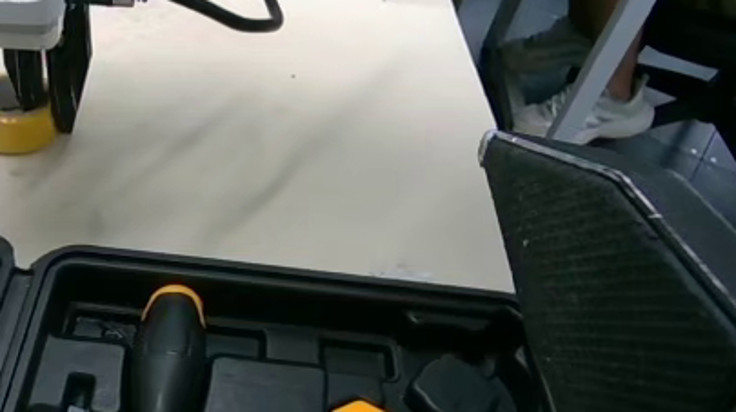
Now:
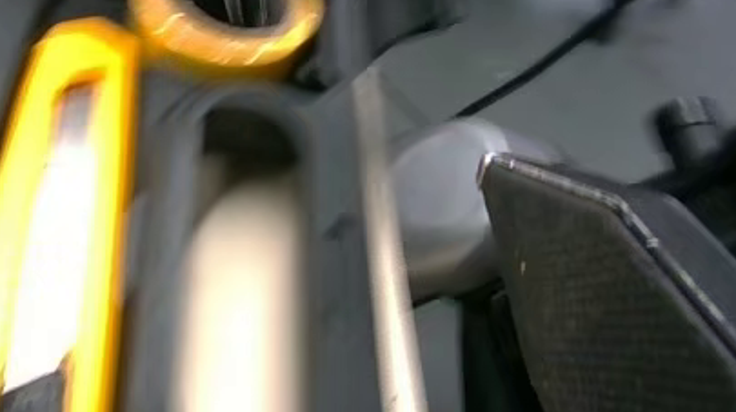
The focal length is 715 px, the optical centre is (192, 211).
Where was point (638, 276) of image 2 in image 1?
on the gripper
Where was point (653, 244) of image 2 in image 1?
on the gripper
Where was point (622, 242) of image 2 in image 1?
on the gripper
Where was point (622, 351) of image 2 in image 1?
on the gripper
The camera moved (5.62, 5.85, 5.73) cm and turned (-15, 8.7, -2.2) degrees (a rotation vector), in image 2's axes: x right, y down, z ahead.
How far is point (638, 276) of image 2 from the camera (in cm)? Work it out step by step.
In image 1: it moves with the camera, so can't triangulate
Estimated depth ≈ 6.6 cm
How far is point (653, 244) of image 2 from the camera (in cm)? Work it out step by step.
In image 1: it moves with the camera, so can't triangulate
Estimated depth ≈ 6.7 cm
